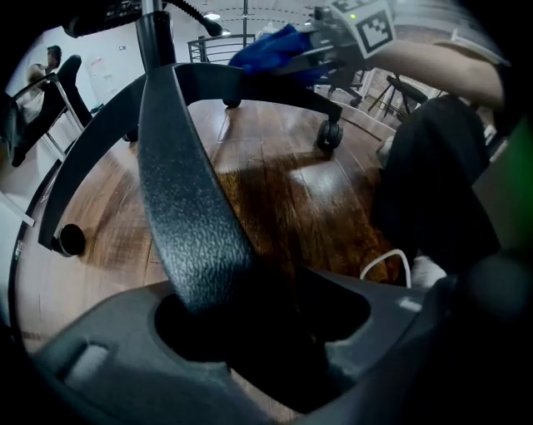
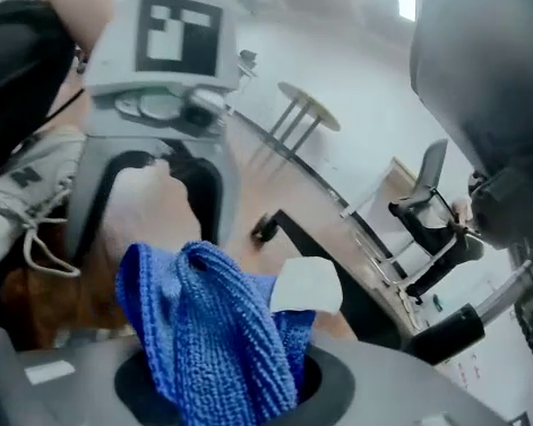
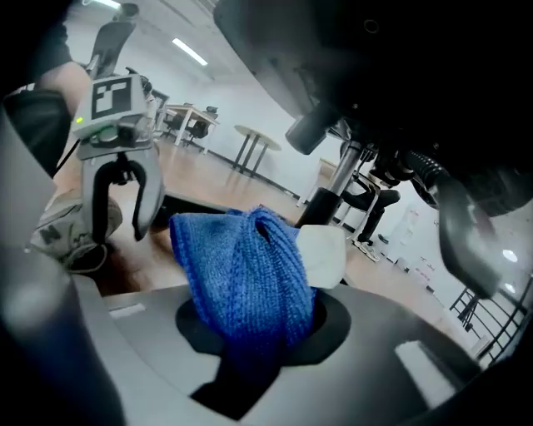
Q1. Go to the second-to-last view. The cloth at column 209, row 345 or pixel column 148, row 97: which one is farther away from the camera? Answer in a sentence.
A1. Between the cloth at column 209, row 345 and pixel column 148, row 97, the one lying at greater depth is pixel column 148, row 97.

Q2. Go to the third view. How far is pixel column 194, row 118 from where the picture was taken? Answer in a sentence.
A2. The estimated depth of pixel column 194, row 118 from the camera is 227 centimetres.

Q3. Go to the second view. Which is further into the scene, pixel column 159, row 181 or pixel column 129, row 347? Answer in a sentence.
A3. Of the pair pixel column 159, row 181 and pixel column 129, row 347, the one farther out is pixel column 159, row 181.

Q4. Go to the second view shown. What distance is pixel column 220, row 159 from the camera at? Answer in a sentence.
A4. Measured from the camera, pixel column 220, row 159 is 14 centimetres away.

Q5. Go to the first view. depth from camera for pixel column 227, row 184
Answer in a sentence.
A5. From the look of it, pixel column 227, row 184 is 19 centimetres from the camera.

